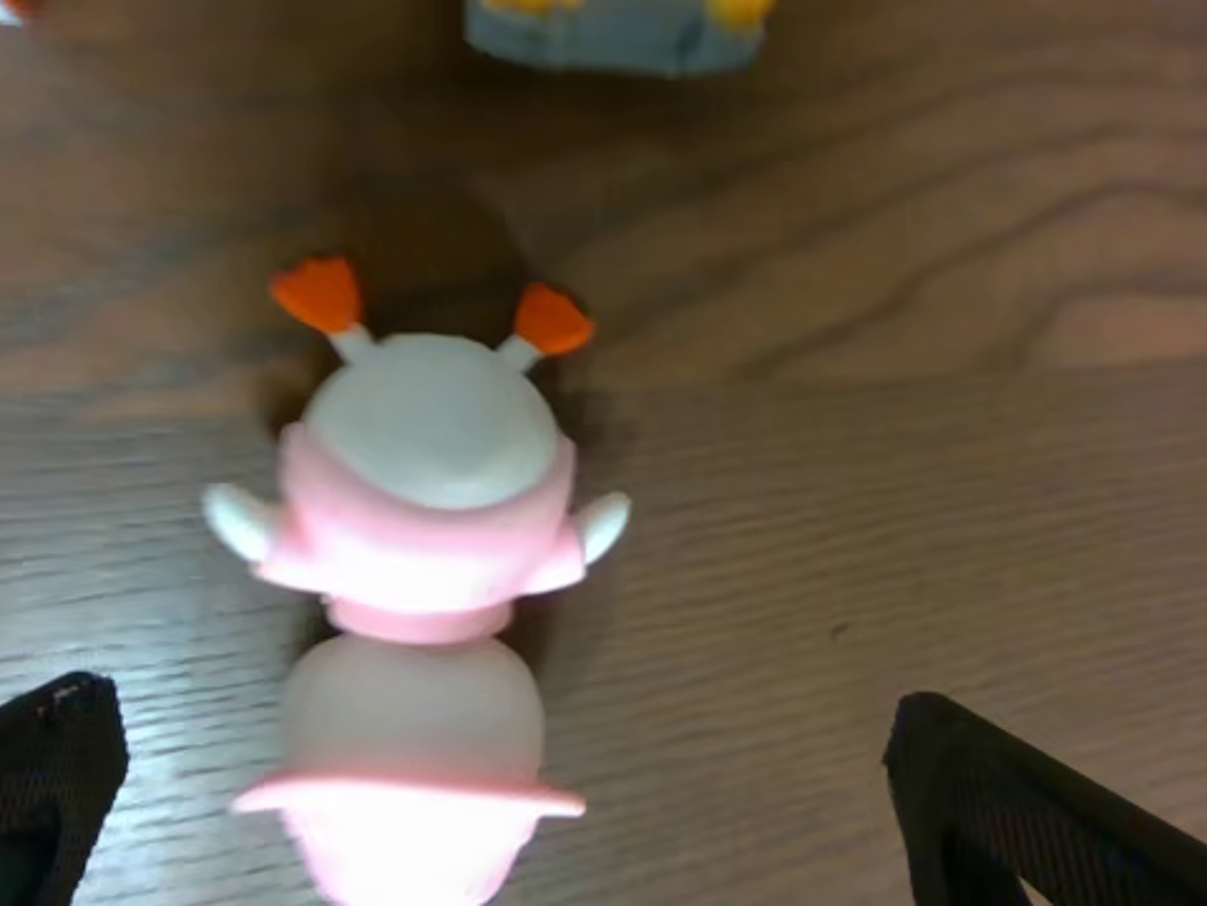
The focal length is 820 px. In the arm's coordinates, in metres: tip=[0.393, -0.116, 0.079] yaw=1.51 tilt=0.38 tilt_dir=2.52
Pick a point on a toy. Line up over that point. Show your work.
Toy: pixel (418, 527)
Where the gripper would land: (440, 618)
Error right in the image ≈ -0.004 m
Error up in the image ≈ 0.017 m
Image right, in the arm's axes = (cos(yaw), sin(yaw)) = (cos(1.51), sin(1.51)) = (0.061, 0.998)
Image up, in the arm's axes = (-sin(yaw), cos(yaw)) = (-0.998, 0.061)
Move = error right × image right + error up × image up = -0.004 × (0.061, 0.998) + 0.017 × (-0.998, 0.061) = (-0.017, -0.003) m
Target = tip + move = (0.393, -0.116) + (-0.017, -0.003) = (0.376, -0.119) m
Length of the move = √((-0.017)² + (-0.003)²) = 0.017 m
Lined up before the move (within 0.02 m)? 0.017 < 0.02, so yes
